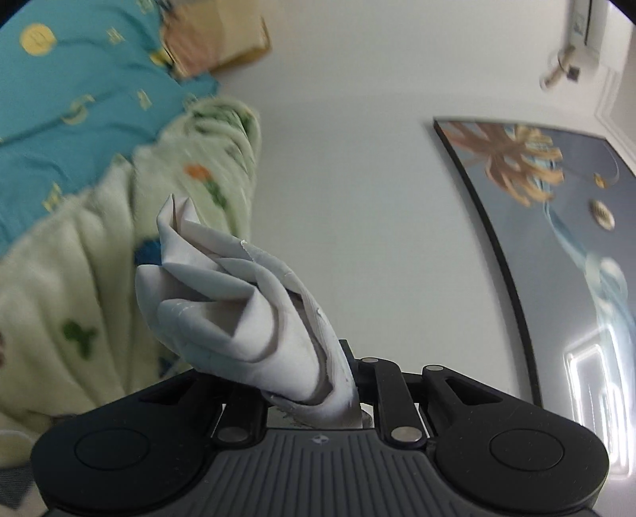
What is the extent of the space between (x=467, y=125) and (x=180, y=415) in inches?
48.14

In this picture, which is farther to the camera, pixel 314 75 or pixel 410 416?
pixel 314 75

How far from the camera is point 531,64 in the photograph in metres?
0.864

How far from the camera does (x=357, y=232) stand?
80.1cm

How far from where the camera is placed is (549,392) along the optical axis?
0.478 m

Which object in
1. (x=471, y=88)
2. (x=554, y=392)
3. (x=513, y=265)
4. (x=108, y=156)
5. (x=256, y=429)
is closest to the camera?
(x=256, y=429)

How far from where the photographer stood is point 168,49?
51.2cm

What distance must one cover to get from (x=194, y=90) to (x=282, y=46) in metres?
0.531

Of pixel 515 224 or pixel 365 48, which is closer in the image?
pixel 515 224

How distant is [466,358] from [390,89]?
3.824 feet

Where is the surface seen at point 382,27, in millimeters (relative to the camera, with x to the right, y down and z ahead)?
(245, -1005, 857)

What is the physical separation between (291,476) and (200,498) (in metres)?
0.018

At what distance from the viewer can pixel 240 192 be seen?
0.502 m

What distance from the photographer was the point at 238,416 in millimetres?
67

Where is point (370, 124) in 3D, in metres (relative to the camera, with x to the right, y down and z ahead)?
(0.196, -0.608, 1.060)

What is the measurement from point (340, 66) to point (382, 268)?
0.916 meters

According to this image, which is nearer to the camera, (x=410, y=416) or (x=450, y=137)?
(x=410, y=416)

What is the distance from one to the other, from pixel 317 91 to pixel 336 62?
172 mm

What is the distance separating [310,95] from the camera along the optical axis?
1.160 metres

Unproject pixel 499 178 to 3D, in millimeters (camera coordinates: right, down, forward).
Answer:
(566, -314, 783)

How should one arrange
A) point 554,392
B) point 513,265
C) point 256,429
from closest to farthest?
1. point 256,429
2. point 554,392
3. point 513,265

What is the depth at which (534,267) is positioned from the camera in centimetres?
62.5

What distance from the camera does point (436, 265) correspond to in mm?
713
